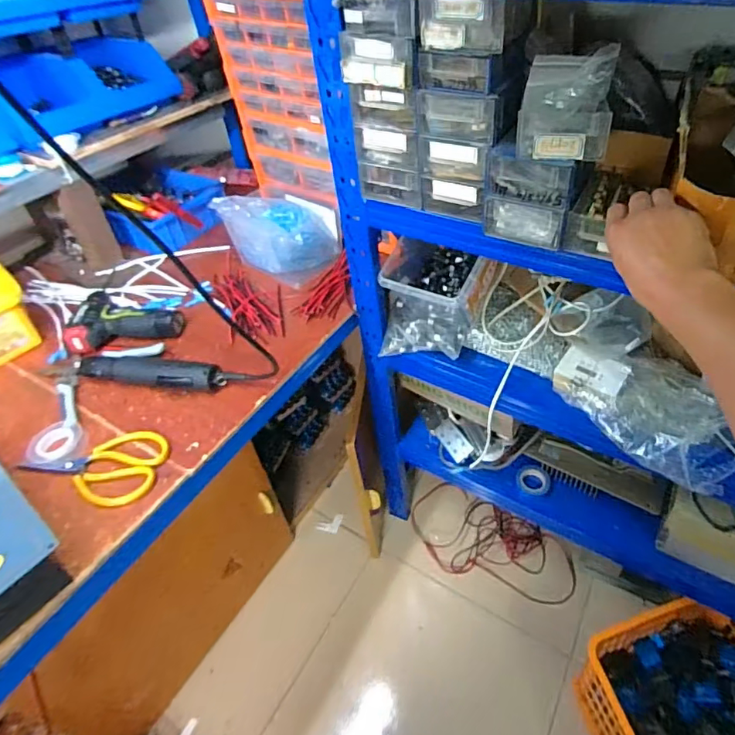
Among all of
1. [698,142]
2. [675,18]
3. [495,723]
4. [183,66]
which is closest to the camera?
[698,142]

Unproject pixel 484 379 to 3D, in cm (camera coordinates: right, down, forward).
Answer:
(21.3, 1.4, 88.6)

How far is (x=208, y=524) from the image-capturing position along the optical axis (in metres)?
1.118

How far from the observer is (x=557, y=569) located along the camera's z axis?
4.036 ft

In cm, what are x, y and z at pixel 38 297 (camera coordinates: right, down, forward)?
(-58.0, -13.8, 96.1)

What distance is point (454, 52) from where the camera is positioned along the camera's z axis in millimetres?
486

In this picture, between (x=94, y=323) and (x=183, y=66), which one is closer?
(x=94, y=323)

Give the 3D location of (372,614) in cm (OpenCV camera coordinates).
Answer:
(2.3, 53.6, 122.4)

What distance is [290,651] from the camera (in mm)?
1191

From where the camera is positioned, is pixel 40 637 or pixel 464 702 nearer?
pixel 40 637

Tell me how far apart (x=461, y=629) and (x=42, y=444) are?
35.90 inches

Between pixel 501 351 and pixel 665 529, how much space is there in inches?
16.71

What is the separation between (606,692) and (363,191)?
35.92 inches

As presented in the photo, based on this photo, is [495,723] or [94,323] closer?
[94,323]

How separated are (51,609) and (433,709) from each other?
82.6 cm

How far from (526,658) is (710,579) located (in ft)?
1.503

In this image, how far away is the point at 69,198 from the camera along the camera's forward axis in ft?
3.086

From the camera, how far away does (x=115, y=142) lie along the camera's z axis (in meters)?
0.911

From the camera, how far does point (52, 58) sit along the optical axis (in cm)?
87.9

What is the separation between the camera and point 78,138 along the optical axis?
2.835 ft

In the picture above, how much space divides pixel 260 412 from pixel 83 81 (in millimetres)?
719

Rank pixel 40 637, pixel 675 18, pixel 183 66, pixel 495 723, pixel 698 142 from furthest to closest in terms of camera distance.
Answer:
pixel 495 723
pixel 183 66
pixel 675 18
pixel 40 637
pixel 698 142

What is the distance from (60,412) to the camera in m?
0.760
